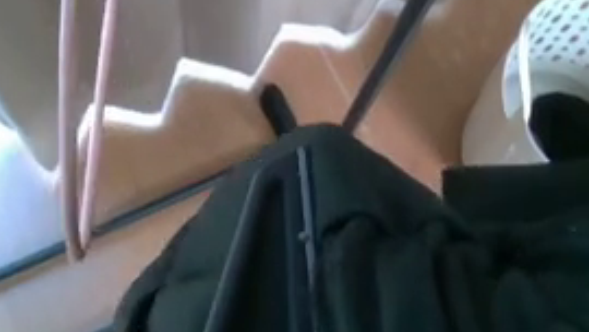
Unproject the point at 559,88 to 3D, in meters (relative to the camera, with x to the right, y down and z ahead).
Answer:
(0.499, -0.146, 1.378)

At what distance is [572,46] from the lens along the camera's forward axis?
128.4 centimetres

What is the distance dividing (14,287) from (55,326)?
0.312 feet

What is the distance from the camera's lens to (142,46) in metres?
1.054

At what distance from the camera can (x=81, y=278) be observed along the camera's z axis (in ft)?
3.850

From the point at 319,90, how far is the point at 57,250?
545 millimetres

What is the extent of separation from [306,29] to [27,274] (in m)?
0.663

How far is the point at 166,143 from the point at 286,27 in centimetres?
31.5

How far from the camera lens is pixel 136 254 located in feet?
3.932

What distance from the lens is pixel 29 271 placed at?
1163 mm

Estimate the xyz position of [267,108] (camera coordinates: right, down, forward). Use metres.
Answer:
(-0.052, -0.104, 1.299)

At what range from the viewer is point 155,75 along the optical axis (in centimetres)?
116.1

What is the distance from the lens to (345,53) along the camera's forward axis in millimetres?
1370

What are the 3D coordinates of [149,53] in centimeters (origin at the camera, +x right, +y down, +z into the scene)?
(-22.1, -17.0, 108.2)

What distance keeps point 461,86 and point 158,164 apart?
591mm

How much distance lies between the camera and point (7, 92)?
918mm

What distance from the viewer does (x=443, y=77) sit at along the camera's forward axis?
1385 mm

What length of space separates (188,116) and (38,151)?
0.942 ft
